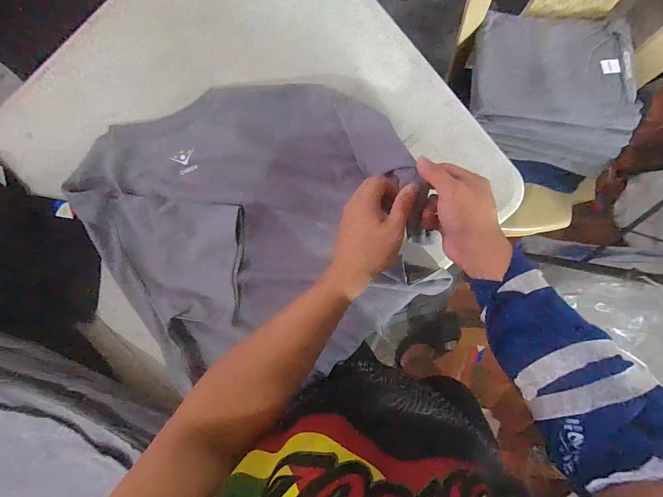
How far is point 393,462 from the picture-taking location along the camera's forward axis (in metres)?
0.284

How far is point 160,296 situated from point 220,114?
272 mm

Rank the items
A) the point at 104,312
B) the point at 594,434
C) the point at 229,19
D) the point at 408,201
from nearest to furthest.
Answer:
1. the point at 594,434
2. the point at 408,201
3. the point at 229,19
4. the point at 104,312

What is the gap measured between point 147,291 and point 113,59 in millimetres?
327

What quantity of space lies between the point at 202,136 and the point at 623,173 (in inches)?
58.63

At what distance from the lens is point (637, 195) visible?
1200 millimetres

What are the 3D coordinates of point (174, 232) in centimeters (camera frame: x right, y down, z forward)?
(-22.7, -2.3, 48.4)

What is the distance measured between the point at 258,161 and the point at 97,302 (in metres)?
0.330

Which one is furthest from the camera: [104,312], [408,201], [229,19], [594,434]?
[104,312]

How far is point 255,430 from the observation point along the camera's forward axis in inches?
12.13

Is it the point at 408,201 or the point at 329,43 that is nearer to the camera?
the point at 408,201

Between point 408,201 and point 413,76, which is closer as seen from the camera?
point 408,201

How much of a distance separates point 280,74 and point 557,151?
0.520m

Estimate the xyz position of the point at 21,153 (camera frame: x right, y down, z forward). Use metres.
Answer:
(-0.445, -0.137, 0.481)

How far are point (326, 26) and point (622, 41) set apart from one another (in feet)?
1.773

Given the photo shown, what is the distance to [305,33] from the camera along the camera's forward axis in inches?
18.45

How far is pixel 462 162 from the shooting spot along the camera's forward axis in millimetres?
469

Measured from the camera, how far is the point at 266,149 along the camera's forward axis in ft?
1.544

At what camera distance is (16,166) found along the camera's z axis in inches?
18.87

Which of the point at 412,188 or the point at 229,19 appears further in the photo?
the point at 229,19

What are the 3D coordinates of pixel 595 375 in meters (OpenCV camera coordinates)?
(0.203, 0.098, 0.258)

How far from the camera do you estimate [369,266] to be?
364 mm

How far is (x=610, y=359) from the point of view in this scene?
25.9cm
